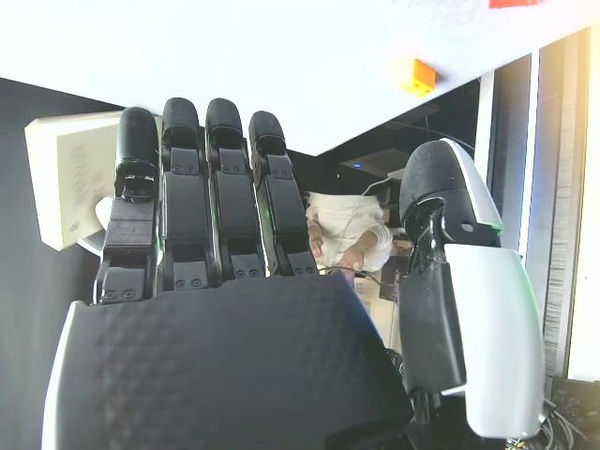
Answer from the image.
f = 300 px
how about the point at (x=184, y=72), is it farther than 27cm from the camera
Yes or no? yes
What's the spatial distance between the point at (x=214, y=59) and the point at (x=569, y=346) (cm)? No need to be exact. roughly 55cm
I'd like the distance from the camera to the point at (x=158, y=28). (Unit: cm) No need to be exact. roughly 27cm
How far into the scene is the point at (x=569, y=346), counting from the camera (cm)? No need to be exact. roughly 36cm
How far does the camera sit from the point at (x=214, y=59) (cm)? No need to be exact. roughly 31cm
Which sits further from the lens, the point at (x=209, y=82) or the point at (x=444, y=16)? the point at (x=209, y=82)
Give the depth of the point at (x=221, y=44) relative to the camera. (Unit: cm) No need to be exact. roughly 28cm
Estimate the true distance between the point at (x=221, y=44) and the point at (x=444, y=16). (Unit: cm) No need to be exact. roughly 20cm
